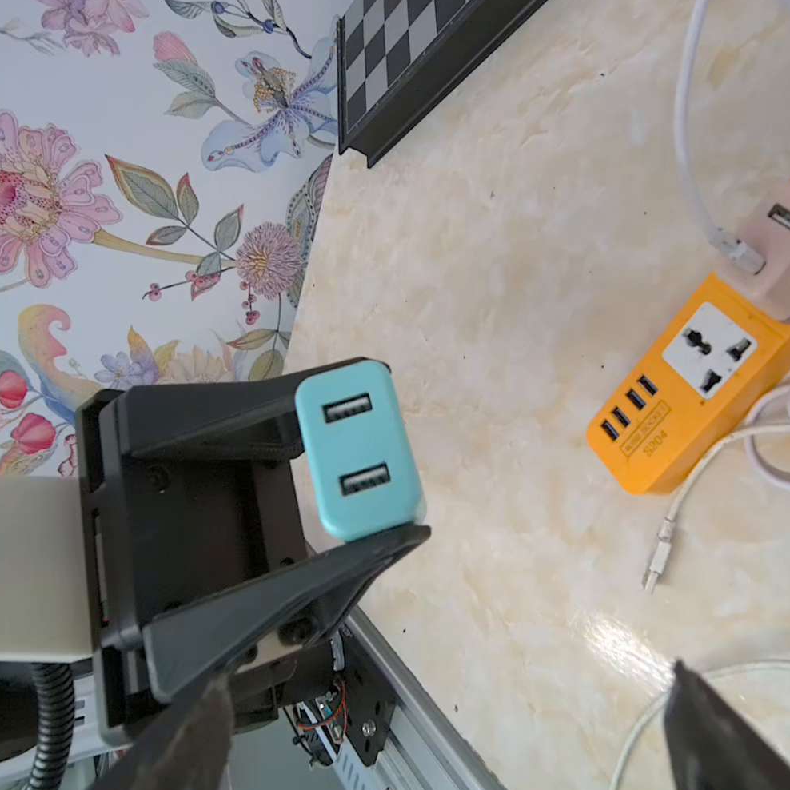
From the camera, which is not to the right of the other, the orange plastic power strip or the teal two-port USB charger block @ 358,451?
The teal two-port USB charger block.
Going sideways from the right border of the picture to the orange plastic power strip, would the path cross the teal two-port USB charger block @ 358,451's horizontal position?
No.
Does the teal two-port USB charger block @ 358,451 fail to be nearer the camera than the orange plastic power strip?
No.
